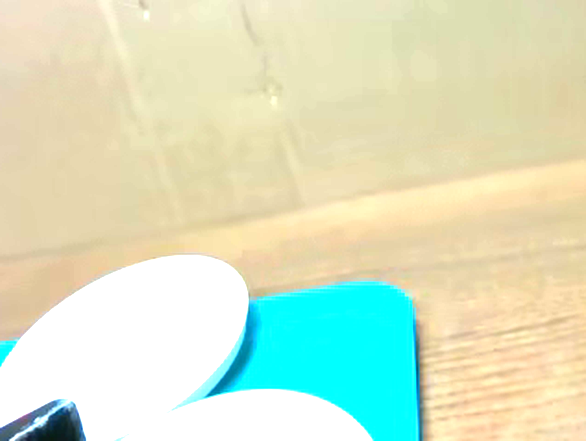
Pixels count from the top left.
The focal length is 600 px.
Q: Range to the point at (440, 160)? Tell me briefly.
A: Depth: 59.5 centimetres.
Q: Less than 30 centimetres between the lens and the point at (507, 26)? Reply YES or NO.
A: NO
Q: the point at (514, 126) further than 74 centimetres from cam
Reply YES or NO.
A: NO
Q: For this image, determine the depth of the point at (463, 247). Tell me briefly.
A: It's 47.8 centimetres away.
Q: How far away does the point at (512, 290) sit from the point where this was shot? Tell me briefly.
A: Estimated at 41.1 centimetres.
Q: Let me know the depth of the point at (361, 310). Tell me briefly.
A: About 43.4 centimetres.
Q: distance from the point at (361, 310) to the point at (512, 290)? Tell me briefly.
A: That's roughly 10.9 centimetres.
